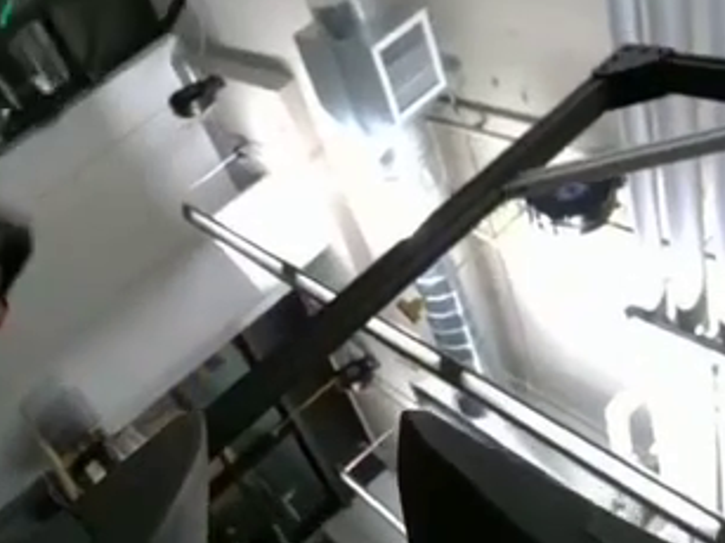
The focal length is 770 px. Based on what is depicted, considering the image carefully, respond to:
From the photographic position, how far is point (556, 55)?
2942 mm

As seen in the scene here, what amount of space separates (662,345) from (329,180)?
7.092 feet

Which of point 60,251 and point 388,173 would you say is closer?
point 388,173

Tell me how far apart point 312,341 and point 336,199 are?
12.291ft

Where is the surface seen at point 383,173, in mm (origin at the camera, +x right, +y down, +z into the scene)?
(84, -456, 3685)

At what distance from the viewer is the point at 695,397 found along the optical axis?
283.4 centimetres

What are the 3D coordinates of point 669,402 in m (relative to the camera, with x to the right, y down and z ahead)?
(1.087, 0.478, 2.948)

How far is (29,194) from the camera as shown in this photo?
459.4 cm

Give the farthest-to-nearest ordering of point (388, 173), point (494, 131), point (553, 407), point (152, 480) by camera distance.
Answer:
point (553, 407) > point (388, 173) > point (494, 131) > point (152, 480)

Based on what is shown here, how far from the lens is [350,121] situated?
341.3 centimetres

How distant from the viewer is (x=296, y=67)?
4273 millimetres

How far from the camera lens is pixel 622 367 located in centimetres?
344.2

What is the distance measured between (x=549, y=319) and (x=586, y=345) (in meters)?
0.200

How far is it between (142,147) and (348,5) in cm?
236.3

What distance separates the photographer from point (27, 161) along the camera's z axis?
459.8cm

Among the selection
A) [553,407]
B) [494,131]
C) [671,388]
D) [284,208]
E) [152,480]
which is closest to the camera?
[152,480]

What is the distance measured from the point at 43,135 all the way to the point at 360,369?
9.267ft

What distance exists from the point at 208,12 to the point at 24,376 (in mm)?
2511

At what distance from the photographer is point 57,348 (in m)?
4.594

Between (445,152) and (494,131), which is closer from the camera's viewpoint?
(494,131)

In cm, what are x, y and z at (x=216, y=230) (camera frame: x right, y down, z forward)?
(-93.7, -26.4, 481.4)

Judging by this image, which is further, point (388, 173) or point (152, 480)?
point (388, 173)

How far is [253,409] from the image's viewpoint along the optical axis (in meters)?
0.714
